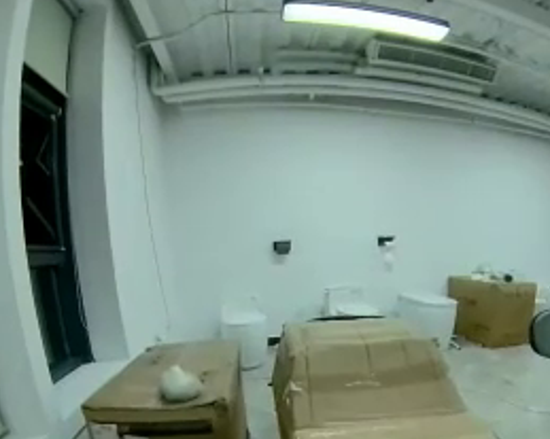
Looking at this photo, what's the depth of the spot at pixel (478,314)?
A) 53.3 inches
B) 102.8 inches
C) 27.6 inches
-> B)
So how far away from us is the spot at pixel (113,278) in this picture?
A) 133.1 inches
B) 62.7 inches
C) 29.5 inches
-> B)
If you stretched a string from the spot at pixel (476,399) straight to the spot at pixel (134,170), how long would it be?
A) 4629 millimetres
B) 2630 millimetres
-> B)
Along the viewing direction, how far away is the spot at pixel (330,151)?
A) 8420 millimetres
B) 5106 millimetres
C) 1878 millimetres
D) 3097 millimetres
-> D)
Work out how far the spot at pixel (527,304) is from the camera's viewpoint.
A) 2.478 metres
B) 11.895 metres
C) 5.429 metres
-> A)
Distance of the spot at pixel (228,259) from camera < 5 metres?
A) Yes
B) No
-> A)
